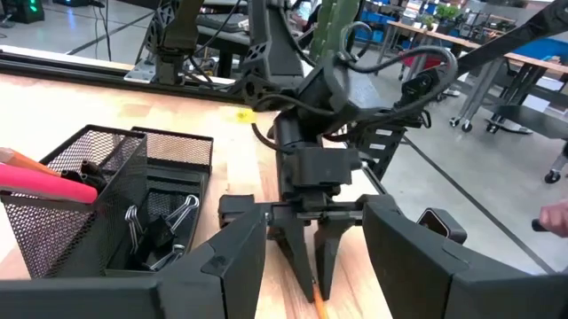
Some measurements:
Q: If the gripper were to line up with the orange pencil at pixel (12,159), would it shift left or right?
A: Left
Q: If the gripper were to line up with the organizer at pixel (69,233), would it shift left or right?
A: Left
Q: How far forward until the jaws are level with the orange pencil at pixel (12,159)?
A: Roughly 2.7 centimetres
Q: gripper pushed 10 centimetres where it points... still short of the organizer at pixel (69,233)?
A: Nope
